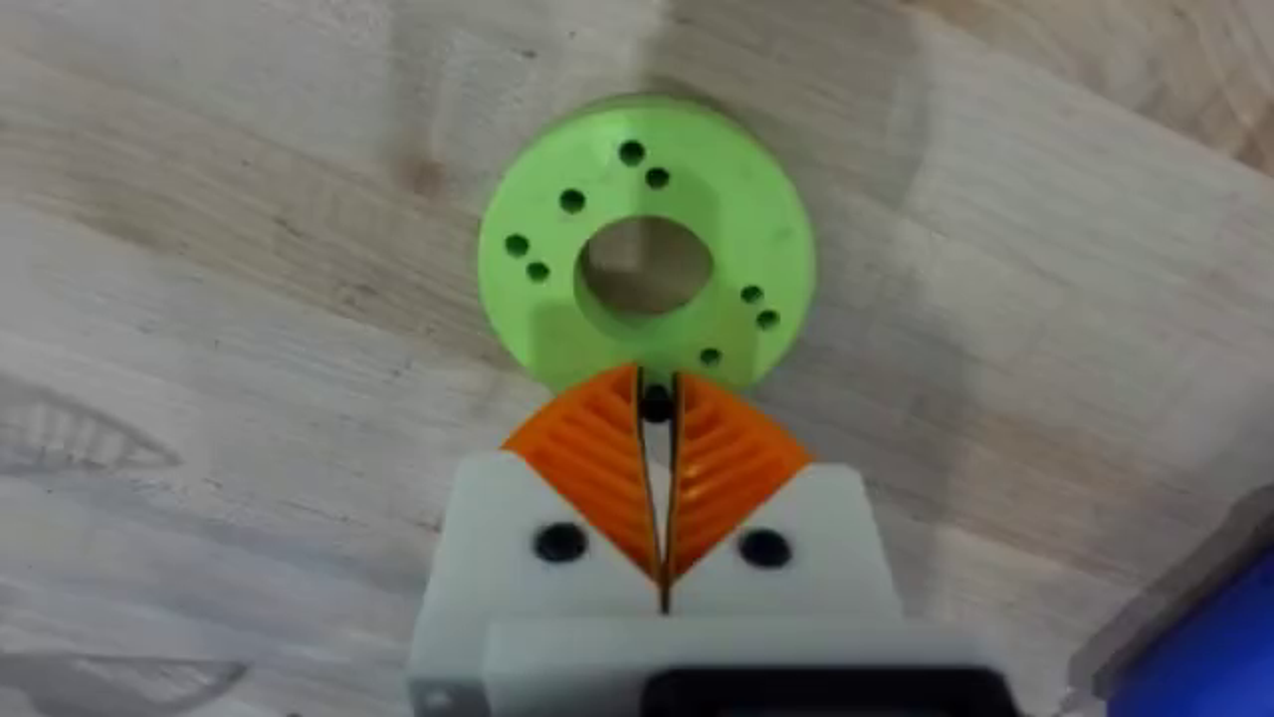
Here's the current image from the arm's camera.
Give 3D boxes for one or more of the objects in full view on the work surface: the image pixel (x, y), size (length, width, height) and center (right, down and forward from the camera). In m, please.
- green ring disc: [689, 164]; [0.086, 0.074, 0.025]; [0.002, -0.031, 0.192] m

